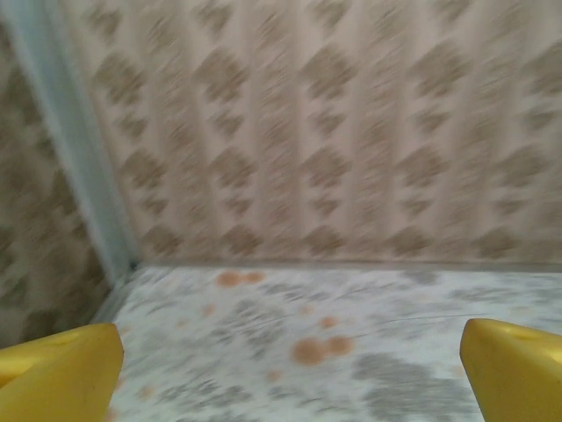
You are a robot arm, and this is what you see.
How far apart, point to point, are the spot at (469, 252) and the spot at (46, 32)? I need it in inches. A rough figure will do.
27
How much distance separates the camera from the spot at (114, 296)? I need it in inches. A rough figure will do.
22
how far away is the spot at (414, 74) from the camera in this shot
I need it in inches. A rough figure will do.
17
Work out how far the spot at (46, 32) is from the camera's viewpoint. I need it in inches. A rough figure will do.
17
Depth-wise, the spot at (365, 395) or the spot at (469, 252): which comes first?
spot at (365, 395)
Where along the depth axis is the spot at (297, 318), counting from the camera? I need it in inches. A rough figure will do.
19
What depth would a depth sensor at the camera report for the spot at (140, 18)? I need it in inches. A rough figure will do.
17
